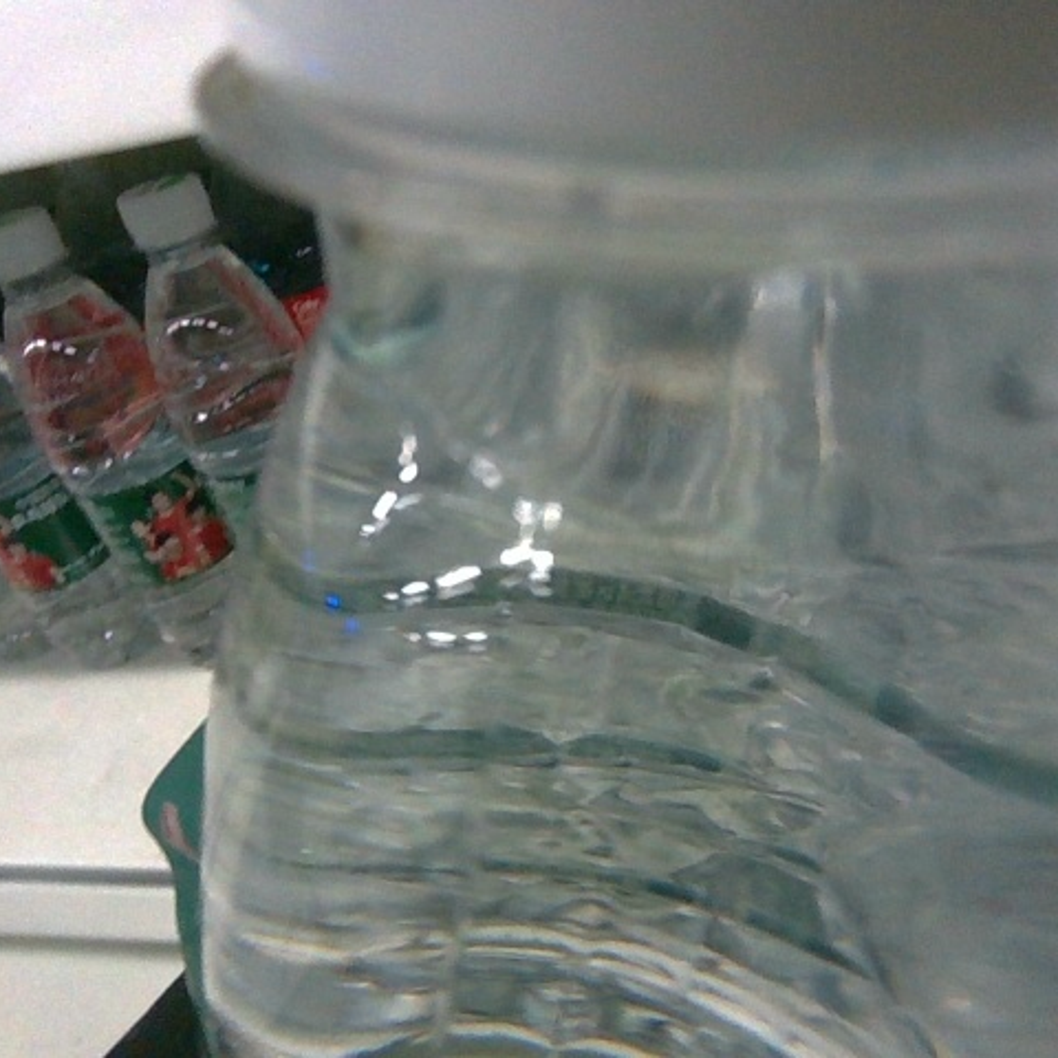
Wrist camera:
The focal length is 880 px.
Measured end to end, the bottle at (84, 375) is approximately 21.5 centimeters.
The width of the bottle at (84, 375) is 5.3 centimeters.
